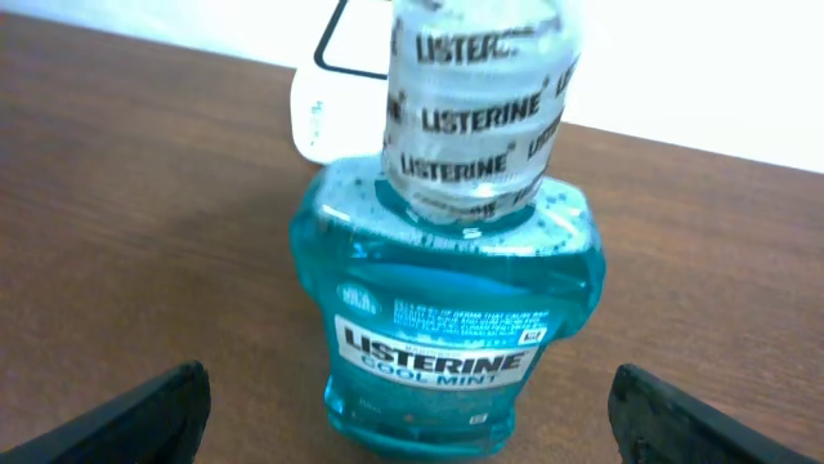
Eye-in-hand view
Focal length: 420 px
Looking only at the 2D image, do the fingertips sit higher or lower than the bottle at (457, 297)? Lower.
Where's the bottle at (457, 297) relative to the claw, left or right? Right.
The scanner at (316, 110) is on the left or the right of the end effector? Left.
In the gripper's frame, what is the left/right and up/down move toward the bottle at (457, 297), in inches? 0.4 in to the right, 0.8 in up.
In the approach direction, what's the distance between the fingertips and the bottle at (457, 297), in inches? 0.2 in.
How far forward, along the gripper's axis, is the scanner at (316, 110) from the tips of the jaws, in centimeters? 22.0 cm.
